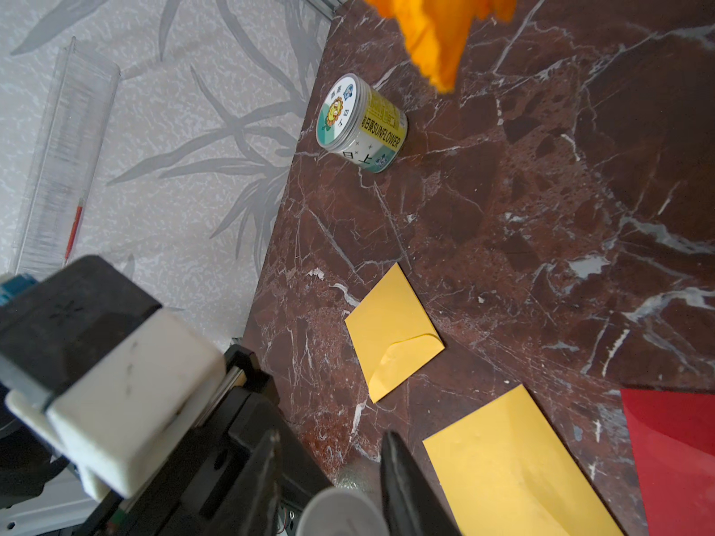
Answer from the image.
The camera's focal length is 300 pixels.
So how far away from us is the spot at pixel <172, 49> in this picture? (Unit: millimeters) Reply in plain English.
The depth of the spot at pixel <172, 49> is 512 mm.

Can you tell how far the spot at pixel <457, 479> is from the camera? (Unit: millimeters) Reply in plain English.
Along the camera's viewing axis, the spot at pixel <457, 479> is 266 mm out.

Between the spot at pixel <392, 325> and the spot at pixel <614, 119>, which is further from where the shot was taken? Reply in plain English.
As for the spot at pixel <614, 119> and the spot at pixel <392, 325>, the farther away is the spot at pixel <392, 325>.

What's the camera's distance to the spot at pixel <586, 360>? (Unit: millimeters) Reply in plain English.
The estimated depth of the spot at pixel <586, 360> from the camera is 222 mm.

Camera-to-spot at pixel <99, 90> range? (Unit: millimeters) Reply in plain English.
The distance from the camera to the spot at pixel <99, 90> is 463 mm.

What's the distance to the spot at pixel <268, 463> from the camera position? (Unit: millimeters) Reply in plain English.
The camera depth at the spot at pixel <268, 463> is 76 mm.

